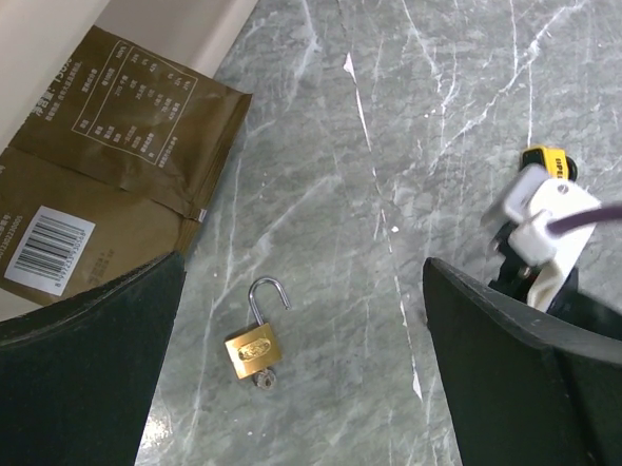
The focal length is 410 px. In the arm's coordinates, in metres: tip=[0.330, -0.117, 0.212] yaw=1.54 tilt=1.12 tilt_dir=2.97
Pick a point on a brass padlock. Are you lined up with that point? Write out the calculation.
Brass padlock: at (253, 350)
Spot straight below the gripper: (242, 288)
Gap right in the picture ≈ 0.009 m
Gap up in the picture ≈ -0.048 m
Picture right, in the arm's axes = (cos(yaw), sin(yaw)) = (cos(1.54), sin(1.54)) = (0.031, 1.000)
Picture up, in the arm's axes = (-sin(yaw), cos(yaw)) = (-1.000, 0.031)
Move = gap right × picture right + gap up × picture up = 0.009 × (0.031, 1.000) + (-0.048) × (-1.000, 0.031) = (0.048, 0.008) m
Target = tip + move = (0.330, -0.117) + (0.048, 0.008) = (0.378, -0.109) m
Distance to move = √(0.048² + 0.008²) = 0.049 m
Lined up (within 0.02 m)? 0.049 ≥ 0.02, so no
